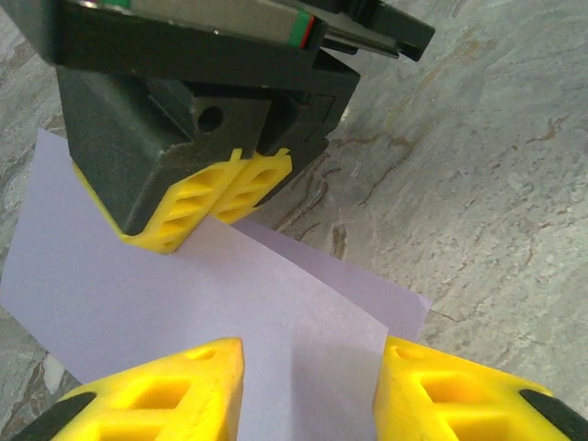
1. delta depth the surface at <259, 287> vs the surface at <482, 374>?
~43 millimetres.
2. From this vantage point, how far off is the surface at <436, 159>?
~141 millimetres.
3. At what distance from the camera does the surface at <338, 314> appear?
~98 millimetres.
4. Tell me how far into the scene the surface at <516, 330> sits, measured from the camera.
~116 millimetres.
